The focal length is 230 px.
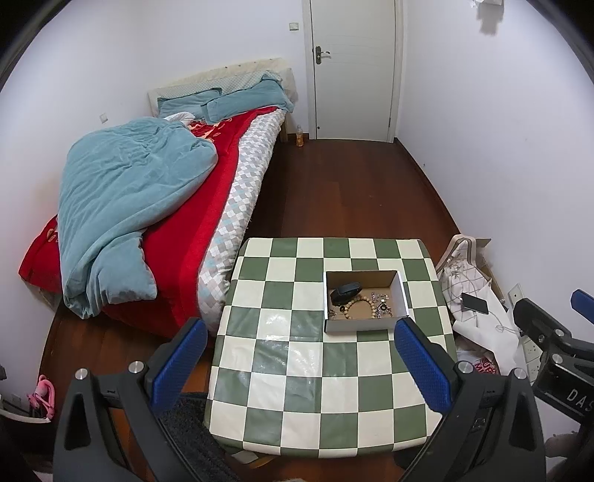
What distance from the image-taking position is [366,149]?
2089mm

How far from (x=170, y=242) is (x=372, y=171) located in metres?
1.69

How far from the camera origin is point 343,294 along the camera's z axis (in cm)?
51.2

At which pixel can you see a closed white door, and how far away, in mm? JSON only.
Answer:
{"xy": [354, 66], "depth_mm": 1600}

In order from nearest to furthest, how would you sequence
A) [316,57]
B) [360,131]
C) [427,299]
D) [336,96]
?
[427,299] < [316,57] < [336,96] < [360,131]

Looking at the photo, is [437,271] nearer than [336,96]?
Yes

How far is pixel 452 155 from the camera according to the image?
1158mm

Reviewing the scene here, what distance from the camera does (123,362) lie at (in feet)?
2.62

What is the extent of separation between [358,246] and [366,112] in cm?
203.4

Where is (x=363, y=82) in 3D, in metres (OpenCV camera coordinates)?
(0.631, -1.679, 1.726)

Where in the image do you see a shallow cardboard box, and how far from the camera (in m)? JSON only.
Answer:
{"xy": [365, 322], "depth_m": 0.446}

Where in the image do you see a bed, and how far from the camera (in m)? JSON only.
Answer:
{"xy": [178, 208], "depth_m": 0.733}

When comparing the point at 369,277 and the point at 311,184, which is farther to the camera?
the point at 311,184

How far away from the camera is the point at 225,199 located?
0.81 metres

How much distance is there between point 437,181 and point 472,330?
1205mm

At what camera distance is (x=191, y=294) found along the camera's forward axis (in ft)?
1.84

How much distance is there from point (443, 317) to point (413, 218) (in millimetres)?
1069

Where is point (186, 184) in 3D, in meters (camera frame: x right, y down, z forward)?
(-0.428, -0.257, 0.764)

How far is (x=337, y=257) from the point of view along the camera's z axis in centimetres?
63.7

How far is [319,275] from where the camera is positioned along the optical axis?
60.0 centimetres
